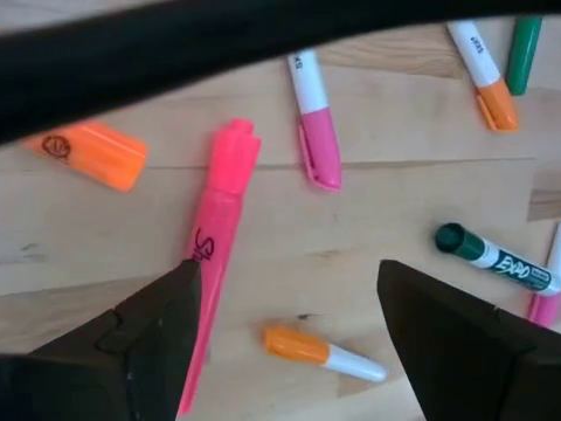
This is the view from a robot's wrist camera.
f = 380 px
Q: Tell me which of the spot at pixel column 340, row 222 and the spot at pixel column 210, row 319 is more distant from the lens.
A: spot at pixel column 340, row 222
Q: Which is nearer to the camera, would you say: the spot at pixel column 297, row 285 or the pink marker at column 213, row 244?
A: pink marker at column 213, row 244
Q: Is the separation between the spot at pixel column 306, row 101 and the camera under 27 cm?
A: Yes
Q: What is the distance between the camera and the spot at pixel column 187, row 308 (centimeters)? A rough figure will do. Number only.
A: 9
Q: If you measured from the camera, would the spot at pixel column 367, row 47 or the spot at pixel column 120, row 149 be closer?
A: spot at pixel column 120, row 149
